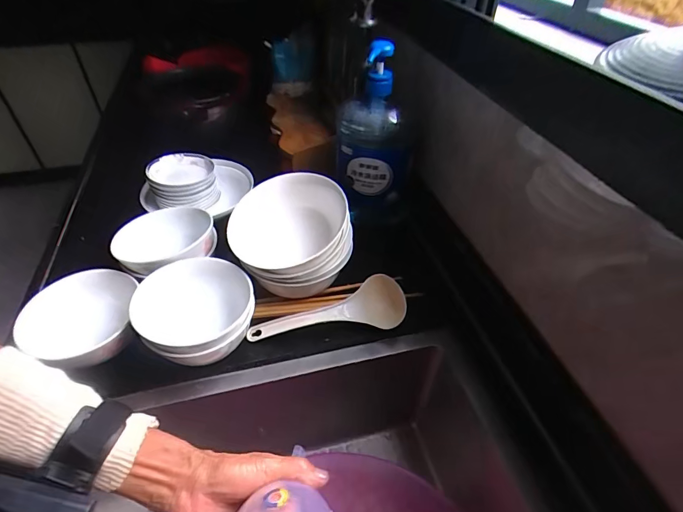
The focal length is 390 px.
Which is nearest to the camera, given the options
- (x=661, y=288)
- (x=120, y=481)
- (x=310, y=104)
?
(x=120, y=481)

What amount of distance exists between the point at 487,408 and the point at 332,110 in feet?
1.91

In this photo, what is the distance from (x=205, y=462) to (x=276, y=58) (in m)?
0.75

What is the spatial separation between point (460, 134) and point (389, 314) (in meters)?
0.25

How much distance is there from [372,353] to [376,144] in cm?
29.6

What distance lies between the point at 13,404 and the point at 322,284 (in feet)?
1.01

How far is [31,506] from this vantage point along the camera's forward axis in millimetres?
267

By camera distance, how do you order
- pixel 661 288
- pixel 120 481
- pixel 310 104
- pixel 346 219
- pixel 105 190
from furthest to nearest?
pixel 105 190
pixel 310 104
pixel 661 288
pixel 346 219
pixel 120 481

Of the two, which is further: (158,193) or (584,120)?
(158,193)

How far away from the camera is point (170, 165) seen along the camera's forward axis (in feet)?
2.11

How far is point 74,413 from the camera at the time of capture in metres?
0.30

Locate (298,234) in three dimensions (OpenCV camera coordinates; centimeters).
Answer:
(-6.1, -3.0, 55.8)

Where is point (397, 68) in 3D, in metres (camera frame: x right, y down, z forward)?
(0.079, -0.265, 0.556)

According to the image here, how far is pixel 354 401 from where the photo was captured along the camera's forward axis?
645mm

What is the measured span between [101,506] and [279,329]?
33.3cm

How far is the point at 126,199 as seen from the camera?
109.2 cm

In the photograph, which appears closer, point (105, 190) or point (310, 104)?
point (310, 104)

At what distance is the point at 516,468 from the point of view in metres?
0.47

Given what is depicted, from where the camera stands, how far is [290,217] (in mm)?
560

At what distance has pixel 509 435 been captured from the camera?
0.47 metres

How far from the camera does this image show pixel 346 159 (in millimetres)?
604

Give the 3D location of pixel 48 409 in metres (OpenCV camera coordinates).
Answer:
(-0.218, 0.114, 0.292)

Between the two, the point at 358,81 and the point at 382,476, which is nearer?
the point at 382,476
